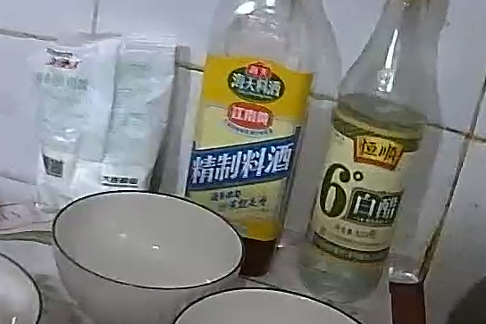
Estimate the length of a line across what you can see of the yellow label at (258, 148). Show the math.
Actual span ~ 7.2 cm
Opposite edges: (194, 137), (296, 156)
Apparent span = sqrt((296 - 194)**2 + (156 - 137)**2) = 104 px
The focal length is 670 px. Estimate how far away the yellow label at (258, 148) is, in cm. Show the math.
Depth = focal length * actual span / apparent span = 670 * 7.2 / 104 = 46.4 cm
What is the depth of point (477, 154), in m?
0.465
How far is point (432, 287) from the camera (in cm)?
51.9
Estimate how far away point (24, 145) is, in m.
0.583
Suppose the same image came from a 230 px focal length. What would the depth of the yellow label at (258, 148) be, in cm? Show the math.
Depth = focal length * actual span / apparent span = 230 * 7.2 / 104 = 15.9 cm
